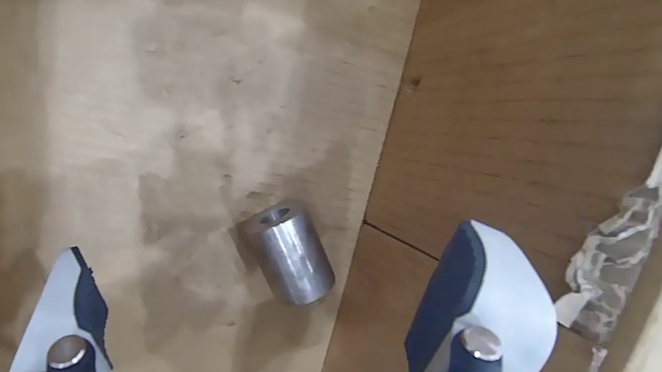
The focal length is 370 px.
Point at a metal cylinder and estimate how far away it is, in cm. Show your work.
Pixel: (289, 258)
Edge pixels: (267, 208), (313, 301)
Size in the image = √((313 − 267)² + (301 − 208)²) = 104 px
Actual size ≈ 5.9 cm
Depth = focal length × actual size ÷ size in the image = 370 × 5.9 ÷ 104 = 21.0 cm
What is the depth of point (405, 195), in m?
0.21
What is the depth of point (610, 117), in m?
0.12
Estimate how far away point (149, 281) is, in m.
0.22
